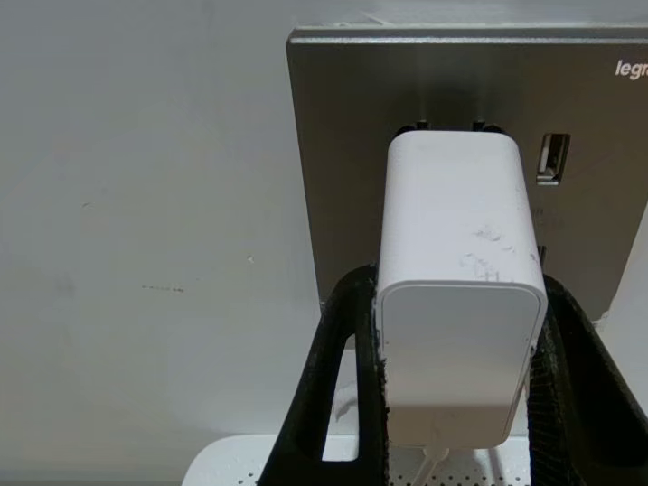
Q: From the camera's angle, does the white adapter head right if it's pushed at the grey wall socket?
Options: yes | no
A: yes
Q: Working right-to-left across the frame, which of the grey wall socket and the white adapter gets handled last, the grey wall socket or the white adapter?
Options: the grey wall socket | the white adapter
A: the white adapter
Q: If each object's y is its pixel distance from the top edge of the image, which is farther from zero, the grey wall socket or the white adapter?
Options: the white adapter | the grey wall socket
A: the white adapter
